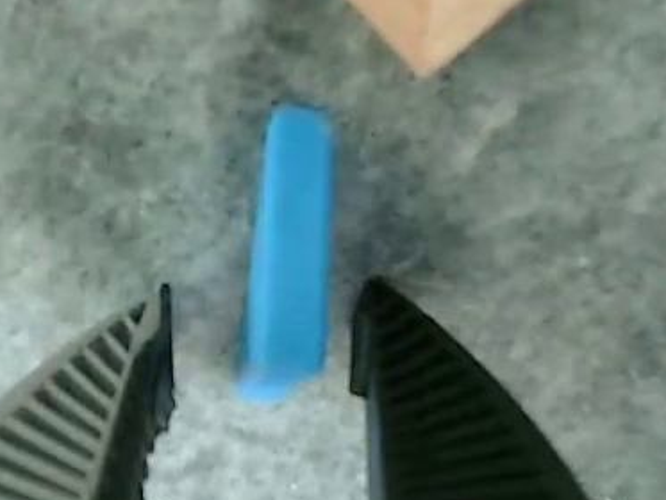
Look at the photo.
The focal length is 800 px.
[request] From this vantage point, how far off is point [191, 95]?
[reply] approx. 10.6 centimeters
[request] What's the straight distance from point [11, 354] over to point [607, 452]?
[reply] approx. 10.1 centimeters
[request] Any idea how far point [506, 274] is from point [4, 316]?
[reply] approx. 7.6 centimeters
[request] Depth estimate for point [607, 452], please.
[reply] approx. 14.5 centimeters
[request] Tell me how far into the scene point [341, 191] sits, measured from the camera.
[reply] approx. 11.5 centimeters
[request] distance from camera to point [4, 316]?
[reply] approx. 11.9 centimeters
